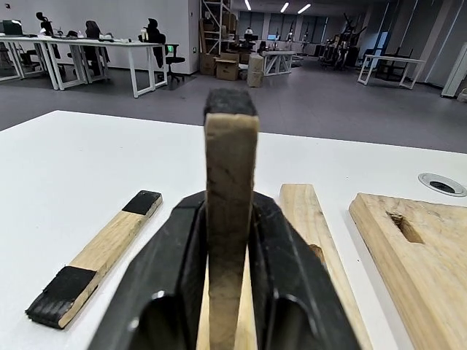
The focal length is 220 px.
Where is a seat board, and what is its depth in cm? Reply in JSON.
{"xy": [416, 255], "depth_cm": 16.9}
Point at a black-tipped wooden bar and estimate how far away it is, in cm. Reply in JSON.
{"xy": [231, 161], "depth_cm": 5.9}
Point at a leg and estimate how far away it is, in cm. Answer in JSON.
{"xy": [303, 211], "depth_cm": 21.2}
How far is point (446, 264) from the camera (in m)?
0.163
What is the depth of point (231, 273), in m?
0.080
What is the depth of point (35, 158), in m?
0.305
